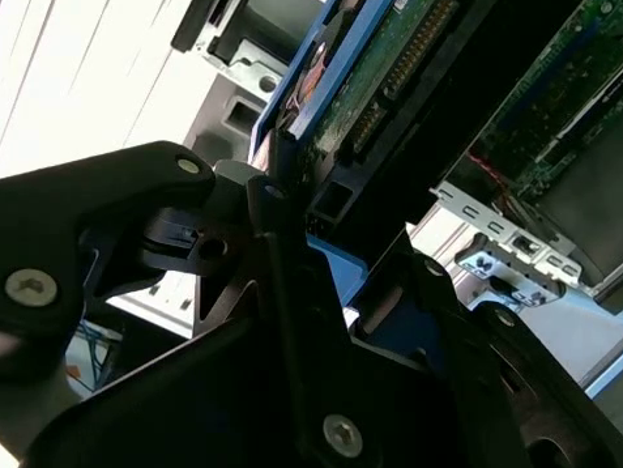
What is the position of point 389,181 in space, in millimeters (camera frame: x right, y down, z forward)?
(19, -13, 124)

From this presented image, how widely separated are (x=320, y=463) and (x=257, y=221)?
54 millimetres

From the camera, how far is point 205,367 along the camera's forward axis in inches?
2.98

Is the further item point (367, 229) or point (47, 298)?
point (367, 229)

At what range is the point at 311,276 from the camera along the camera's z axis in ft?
0.31

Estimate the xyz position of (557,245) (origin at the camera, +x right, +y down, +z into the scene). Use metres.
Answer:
(0.175, 0.008, 0.376)

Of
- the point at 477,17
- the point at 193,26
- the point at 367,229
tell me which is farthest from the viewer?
the point at 193,26

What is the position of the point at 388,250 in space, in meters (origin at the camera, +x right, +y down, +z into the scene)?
(0.019, 0.004, 0.133)

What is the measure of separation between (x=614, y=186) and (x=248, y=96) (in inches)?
12.21

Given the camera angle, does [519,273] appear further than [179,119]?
No

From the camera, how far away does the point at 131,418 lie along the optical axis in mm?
64

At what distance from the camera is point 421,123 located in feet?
0.38

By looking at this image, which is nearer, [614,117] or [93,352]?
[614,117]

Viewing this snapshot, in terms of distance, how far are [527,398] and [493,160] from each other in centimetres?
37.5

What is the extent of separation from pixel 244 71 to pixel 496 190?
0.599ft

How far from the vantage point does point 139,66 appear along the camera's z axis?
0.45 metres

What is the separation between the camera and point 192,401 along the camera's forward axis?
7.0 centimetres

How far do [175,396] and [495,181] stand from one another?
30.7 cm

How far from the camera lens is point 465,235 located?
55.3 centimetres

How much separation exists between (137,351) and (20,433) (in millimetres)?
1441

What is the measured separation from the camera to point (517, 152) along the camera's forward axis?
0.43 meters

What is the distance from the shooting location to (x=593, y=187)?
45.1 cm

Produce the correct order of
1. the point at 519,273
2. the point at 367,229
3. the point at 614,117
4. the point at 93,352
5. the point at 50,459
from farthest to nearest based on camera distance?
the point at 93,352
the point at 614,117
the point at 519,273
the point at 367,229
the point at 50,459
